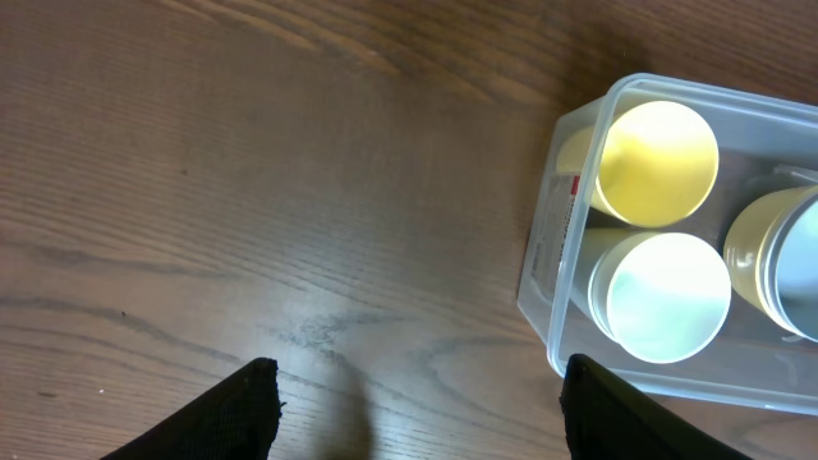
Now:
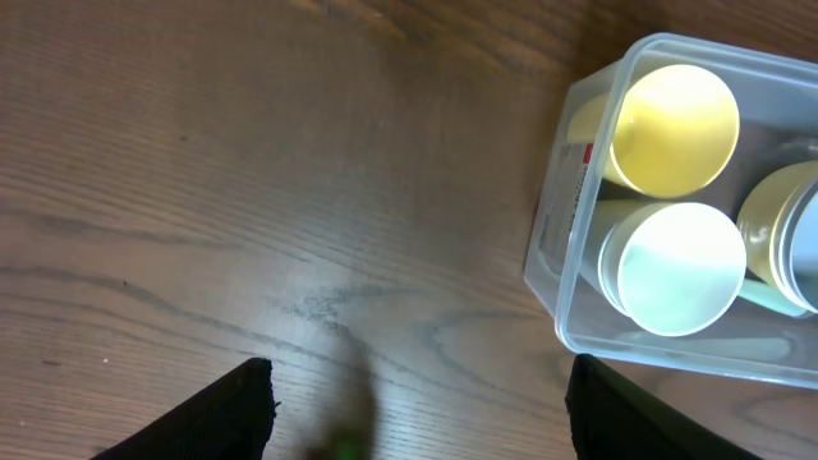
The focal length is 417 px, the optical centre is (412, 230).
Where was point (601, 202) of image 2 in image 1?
[590, 230]
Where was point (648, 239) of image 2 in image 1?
[635, 268]
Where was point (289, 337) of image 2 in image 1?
[285, 366]
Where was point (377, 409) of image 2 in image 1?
[374, 438]
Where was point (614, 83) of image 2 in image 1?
[598, 118]
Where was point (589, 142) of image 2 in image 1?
[576, 174]
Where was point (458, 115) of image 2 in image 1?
[450, 147]
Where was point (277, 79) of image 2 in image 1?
[276, 114]
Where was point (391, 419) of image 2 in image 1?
[388, 448]
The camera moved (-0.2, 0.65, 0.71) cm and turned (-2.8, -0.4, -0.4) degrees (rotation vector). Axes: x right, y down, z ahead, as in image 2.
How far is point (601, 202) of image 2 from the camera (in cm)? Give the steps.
Match in image 1: (590, 230)
Lens distortion: small
Corrected for the turn = (590, 230) rotated by (2.8, 0.4, 0.4) degrees = (594, 211)
Parallax in y = 211 - 202 = 9 px, too small to triangulate
Depth ~ 28.8 cm
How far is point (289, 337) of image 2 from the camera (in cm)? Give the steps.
Match in image 1: (285, 366)
Lens distortion: small
Corrected for the turn = (285, 366) rotated by (2.8, 0.4, 0.4) degrees = (289, 343)
Parallax in y = 343 - 337 = 6 px, too small to triangulate
Depth ~ 33.6 cm
